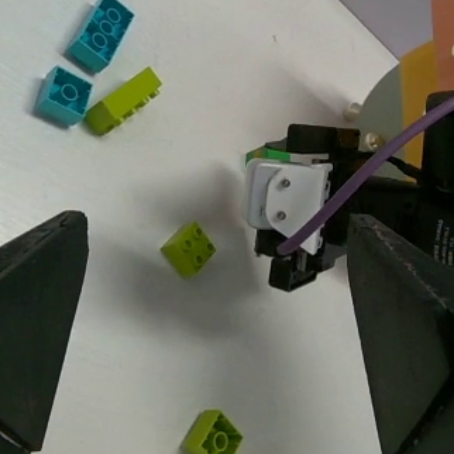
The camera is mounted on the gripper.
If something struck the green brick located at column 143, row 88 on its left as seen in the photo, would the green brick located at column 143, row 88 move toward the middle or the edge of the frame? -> the middle
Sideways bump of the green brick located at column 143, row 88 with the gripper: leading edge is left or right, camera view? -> left
